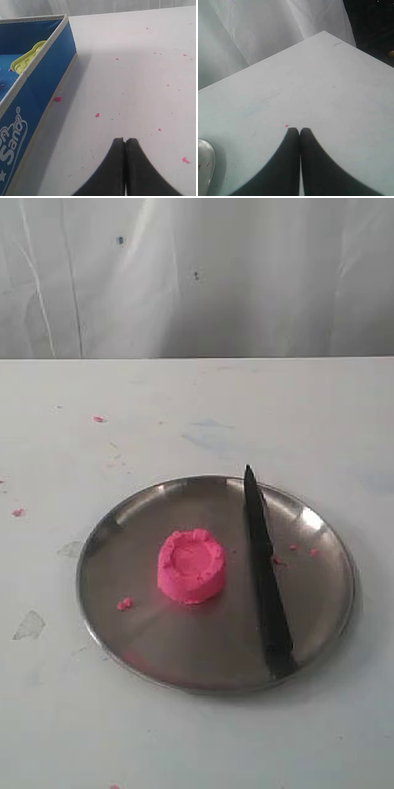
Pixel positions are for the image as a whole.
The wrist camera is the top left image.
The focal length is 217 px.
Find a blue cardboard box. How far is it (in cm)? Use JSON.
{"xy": [35, 103], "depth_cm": 27.9}
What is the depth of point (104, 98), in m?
0.333
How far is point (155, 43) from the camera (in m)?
0.461
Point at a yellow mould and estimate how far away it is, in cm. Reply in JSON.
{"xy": [26, 58], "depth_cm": 39.2}
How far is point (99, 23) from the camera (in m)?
0.580
